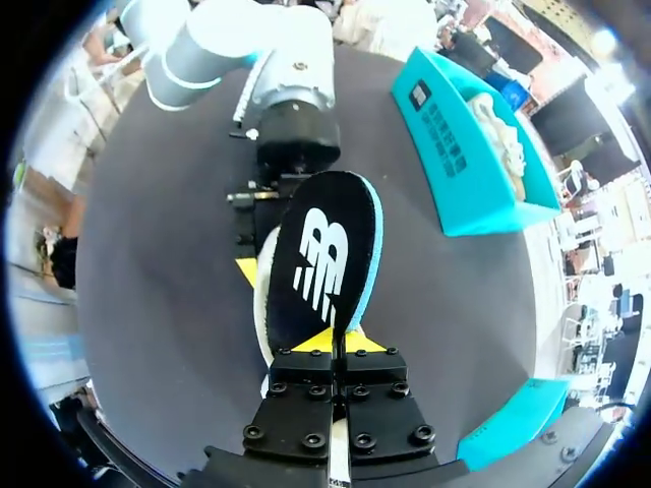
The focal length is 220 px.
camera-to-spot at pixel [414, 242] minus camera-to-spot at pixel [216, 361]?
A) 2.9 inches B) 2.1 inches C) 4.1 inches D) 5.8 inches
C) 4.1 inches
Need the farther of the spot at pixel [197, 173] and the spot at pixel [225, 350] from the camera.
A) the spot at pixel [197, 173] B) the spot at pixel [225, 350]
A) the spot at pixel [197, 173]
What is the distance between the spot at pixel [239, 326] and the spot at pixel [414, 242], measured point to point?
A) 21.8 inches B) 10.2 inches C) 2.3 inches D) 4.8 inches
B) 10.2 inches
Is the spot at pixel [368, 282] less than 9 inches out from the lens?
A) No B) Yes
B) Yes
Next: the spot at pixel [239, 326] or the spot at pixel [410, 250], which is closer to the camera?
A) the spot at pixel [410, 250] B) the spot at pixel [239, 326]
B) the spot at pixel [239, 326]
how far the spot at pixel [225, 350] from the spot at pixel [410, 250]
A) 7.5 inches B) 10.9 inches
B) 10.9 inches
